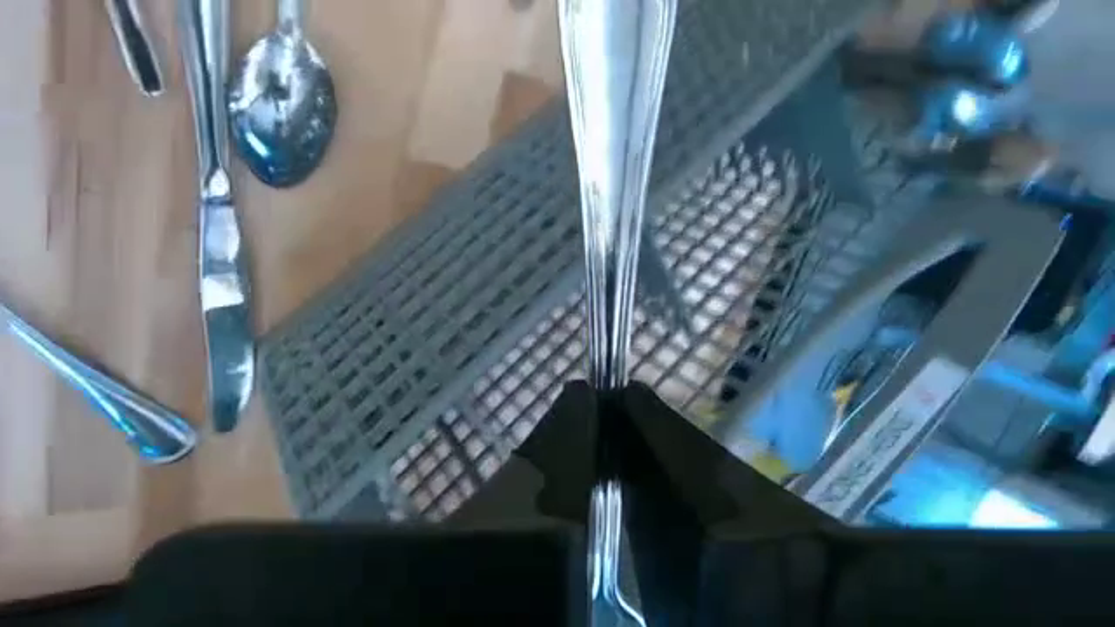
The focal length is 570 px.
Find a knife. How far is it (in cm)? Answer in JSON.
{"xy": [215, 241], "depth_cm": 22.7}
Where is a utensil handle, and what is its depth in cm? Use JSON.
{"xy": [202, 49], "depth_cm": 20.1}
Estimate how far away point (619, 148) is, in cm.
9.9
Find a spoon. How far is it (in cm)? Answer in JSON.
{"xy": [281, 87], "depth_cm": 21.6}
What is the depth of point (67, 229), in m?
0.198
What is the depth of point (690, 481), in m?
0.067
